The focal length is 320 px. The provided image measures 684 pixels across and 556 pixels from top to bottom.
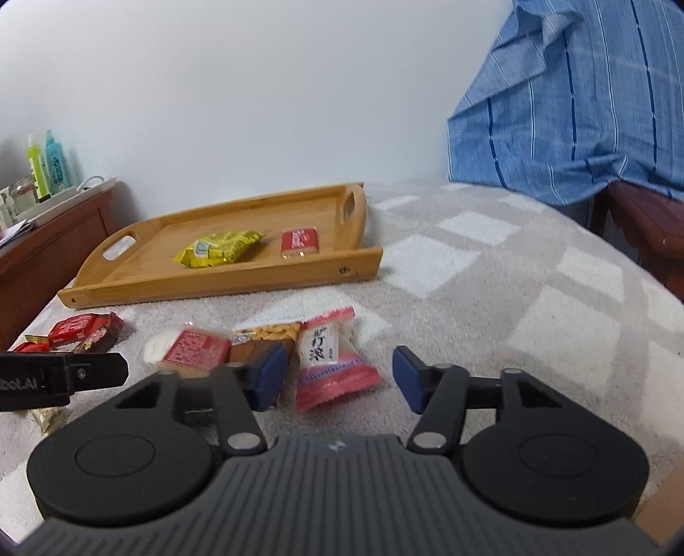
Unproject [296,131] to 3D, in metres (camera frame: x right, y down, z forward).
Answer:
(-0.093, -0.309, 0.645)

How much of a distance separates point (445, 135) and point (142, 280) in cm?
66.0

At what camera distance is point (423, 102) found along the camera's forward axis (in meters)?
0.615

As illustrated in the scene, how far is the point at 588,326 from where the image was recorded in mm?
185

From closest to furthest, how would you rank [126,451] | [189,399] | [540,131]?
[126,451] < [189,399] < [540,131]

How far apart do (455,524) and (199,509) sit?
40 millimetres

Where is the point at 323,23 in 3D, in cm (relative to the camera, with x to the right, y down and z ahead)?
(-3.3, -53.0, 52.5)

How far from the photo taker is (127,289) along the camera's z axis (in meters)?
0.271

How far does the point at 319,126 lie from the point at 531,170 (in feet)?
1.467

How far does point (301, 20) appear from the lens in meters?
0.518

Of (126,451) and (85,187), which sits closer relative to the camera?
(126,451)

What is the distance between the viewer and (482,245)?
0.306 m

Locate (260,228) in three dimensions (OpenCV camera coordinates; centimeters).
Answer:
(-9.9, -5.7, 39.4)

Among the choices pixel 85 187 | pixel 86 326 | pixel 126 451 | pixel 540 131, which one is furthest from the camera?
pixel 85 187

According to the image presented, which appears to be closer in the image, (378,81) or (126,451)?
(126,451)

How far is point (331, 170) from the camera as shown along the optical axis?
2.261 ft

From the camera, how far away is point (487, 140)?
0.606 m

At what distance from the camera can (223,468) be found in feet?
0.156

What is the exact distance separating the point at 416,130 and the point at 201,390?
2.292 ft

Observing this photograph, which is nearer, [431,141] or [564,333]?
[564,333]

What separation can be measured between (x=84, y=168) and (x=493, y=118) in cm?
105.7

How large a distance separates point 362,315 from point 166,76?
0.719 metres

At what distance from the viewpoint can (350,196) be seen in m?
0.400
